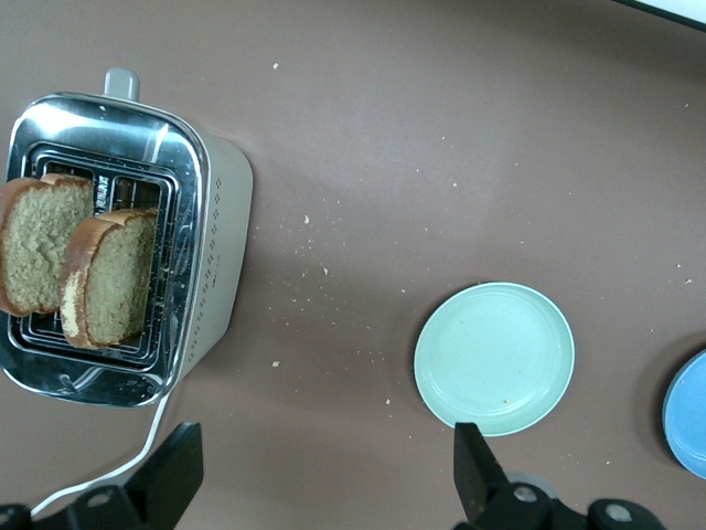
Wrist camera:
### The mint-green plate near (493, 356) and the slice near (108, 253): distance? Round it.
Somewhere around 44 cm.

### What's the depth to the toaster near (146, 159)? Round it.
Roughly 32 cm from the viewpoint.

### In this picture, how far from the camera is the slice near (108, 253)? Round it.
The depth is 30 cm.

